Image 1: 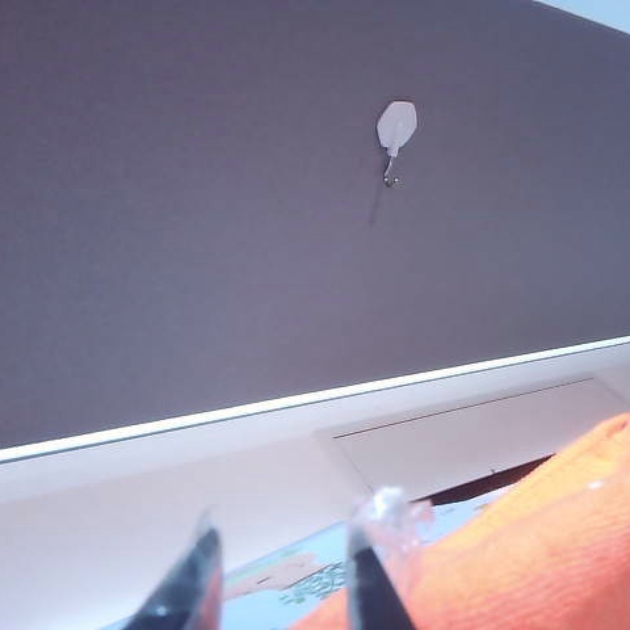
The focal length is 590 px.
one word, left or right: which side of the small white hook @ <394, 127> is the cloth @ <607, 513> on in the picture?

right

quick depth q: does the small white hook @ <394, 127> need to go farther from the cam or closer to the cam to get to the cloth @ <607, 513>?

closer

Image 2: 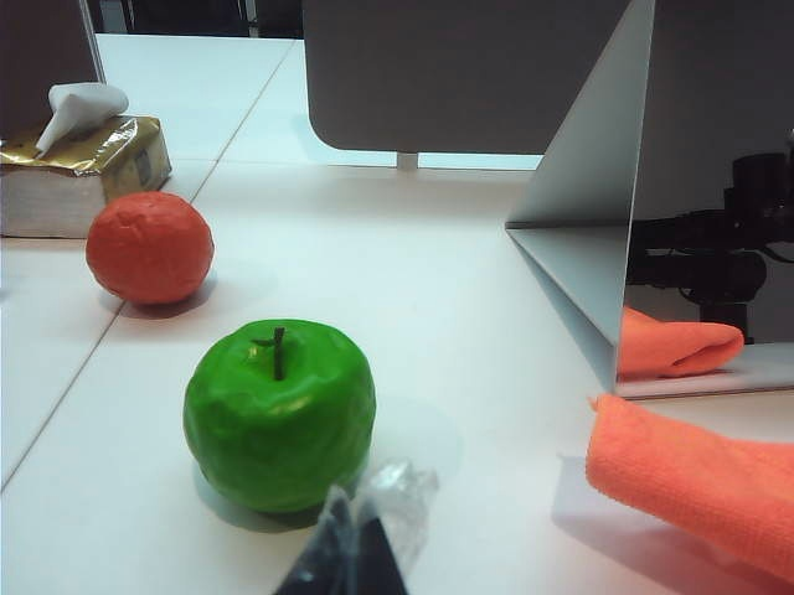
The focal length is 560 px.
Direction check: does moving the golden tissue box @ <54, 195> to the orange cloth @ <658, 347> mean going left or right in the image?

right

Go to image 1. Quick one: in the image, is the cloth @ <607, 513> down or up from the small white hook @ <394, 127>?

down

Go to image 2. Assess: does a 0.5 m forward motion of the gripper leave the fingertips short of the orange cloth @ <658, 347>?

No

